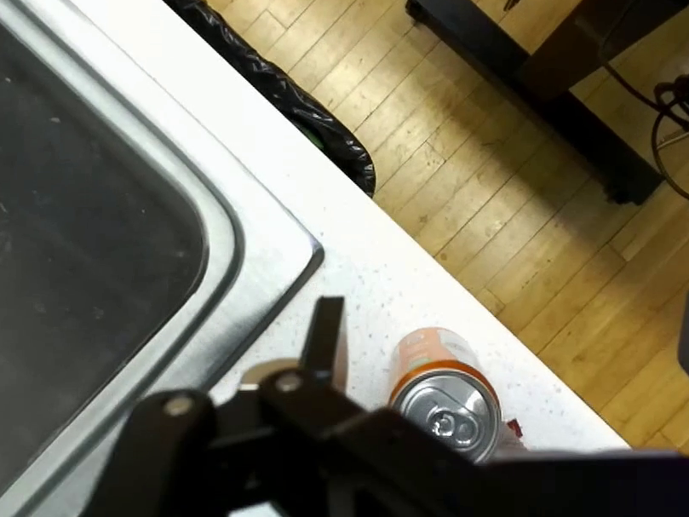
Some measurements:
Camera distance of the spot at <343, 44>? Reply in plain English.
That's 47.9 inches.
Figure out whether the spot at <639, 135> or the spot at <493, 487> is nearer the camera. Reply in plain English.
The spot at <493, 487> is nearer.
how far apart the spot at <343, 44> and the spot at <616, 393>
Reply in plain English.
It's about 34.5 inches.
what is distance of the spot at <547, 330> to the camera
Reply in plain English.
Close to 47.9 inches.
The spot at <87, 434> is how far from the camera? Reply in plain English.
Somewhere near 15.6 inches.
